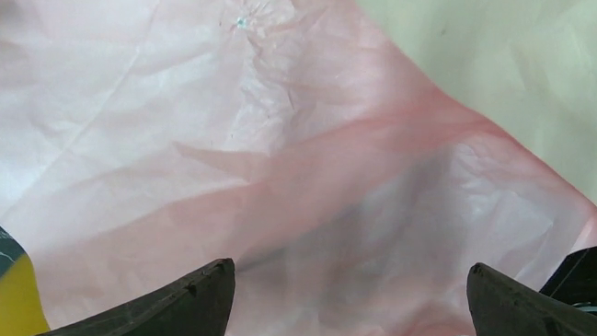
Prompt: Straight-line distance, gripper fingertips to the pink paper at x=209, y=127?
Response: 130 millimeters

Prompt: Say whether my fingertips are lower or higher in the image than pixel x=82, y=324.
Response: higher

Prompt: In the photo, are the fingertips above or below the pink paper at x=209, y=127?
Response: below

